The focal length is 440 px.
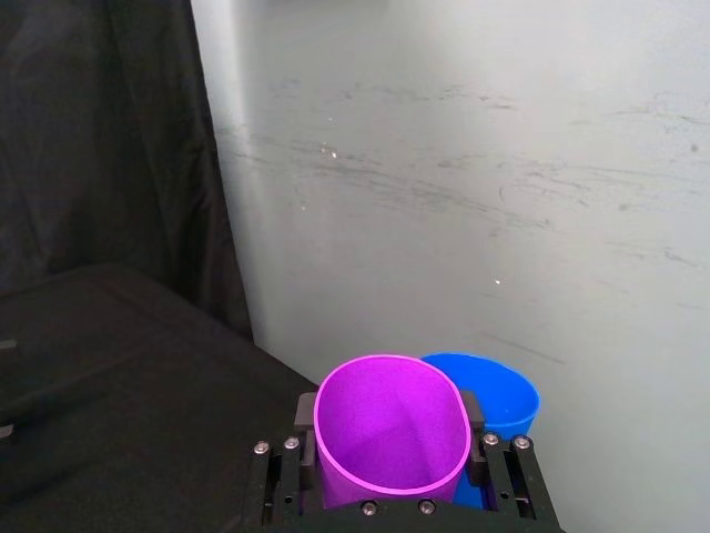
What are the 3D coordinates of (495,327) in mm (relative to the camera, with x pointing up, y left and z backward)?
(-90, -212, -656)

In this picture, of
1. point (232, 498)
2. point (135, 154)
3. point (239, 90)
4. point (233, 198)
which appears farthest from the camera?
point (233, 198)

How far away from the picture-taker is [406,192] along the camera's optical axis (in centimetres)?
68.6

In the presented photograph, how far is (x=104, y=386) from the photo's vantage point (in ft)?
1.558

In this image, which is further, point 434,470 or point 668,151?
point 668,151

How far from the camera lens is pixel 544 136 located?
1.721ft

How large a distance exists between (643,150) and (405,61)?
328 millimetres

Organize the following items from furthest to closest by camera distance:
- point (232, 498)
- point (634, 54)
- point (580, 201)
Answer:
point (580, 201), point (634, 54), point (232, 498)

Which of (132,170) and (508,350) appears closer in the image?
(508,350)

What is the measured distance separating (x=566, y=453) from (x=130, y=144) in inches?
34.37

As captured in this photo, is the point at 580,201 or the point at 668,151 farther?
the point at 580,201

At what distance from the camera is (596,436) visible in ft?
1.983

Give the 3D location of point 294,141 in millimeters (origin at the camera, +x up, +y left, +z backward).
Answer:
(235, 112, -819)

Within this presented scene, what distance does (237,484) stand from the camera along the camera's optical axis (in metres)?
0.365

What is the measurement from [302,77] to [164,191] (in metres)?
0.338

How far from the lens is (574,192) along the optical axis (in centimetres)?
52.2

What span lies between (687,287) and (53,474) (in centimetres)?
65.1

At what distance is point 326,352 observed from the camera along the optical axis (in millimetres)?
972

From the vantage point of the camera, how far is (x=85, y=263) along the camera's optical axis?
2.526 feet

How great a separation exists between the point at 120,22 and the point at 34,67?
15.4cm

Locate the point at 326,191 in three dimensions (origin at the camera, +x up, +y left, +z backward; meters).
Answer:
(0.139, 0.051, -0.804)

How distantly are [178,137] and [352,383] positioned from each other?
2.598 ft

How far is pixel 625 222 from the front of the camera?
49.6cm
